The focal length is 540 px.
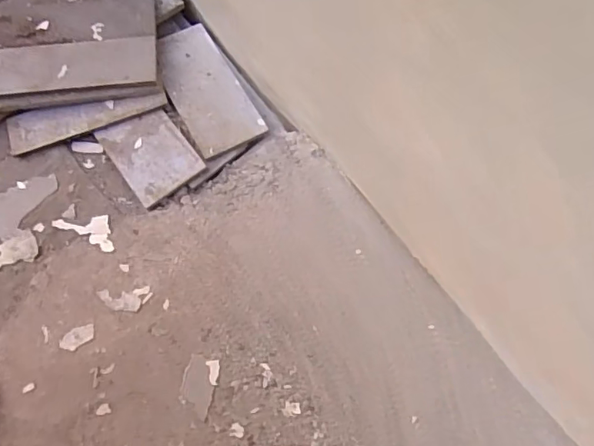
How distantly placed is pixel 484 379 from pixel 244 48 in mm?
493

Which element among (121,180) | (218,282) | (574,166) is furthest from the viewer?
(121,180)

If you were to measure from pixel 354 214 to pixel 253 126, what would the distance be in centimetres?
17.2

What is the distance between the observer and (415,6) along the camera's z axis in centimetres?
40.6

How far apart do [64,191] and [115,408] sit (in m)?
0.270

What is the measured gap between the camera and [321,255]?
1.982 ft

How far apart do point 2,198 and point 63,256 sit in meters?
0.116

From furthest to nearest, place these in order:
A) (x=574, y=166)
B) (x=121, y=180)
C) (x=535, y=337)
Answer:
(x=121, y=180) → (x=535, y=337) → (x=574, y=166)

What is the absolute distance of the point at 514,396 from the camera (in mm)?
556

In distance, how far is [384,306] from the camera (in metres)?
0.584

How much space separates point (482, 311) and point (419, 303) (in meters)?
0.065

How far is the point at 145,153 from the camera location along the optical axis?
2.171 ft

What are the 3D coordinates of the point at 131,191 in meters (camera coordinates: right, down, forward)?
(-0.200, -0.038, 0.655)

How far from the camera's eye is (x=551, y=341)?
1.691 feet

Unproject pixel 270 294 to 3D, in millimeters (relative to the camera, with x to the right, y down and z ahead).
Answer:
(-29, 78, 586)

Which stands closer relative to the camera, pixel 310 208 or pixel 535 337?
pixel 535 337

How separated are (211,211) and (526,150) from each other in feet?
1.147

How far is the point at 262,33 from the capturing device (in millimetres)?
656

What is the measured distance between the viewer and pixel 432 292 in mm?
592

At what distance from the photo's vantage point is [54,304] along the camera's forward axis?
58.4 cm

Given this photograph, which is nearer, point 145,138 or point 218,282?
point 218,282

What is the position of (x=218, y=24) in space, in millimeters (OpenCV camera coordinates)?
(-105, -266, 731)

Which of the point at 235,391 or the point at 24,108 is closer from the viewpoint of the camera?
the point at 235,391
